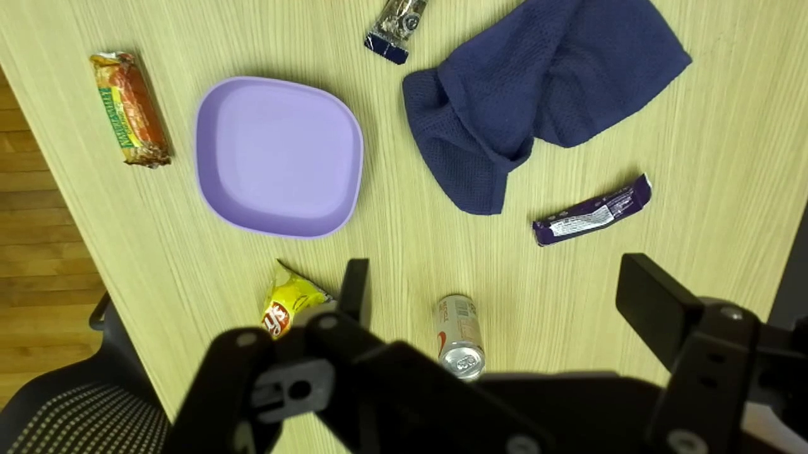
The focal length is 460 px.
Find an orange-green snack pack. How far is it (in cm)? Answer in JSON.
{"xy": [132, 110], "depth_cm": 49.0}
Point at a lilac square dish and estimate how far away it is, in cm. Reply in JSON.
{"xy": [281, 229], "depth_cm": 56.9}
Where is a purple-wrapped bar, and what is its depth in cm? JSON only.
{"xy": [593, 212], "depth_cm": 55.6}
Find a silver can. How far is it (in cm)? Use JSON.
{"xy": [460, 333], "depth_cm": 55.9}
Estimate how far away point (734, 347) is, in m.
0.093
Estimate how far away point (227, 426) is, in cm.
7.9
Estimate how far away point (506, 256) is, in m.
0.606
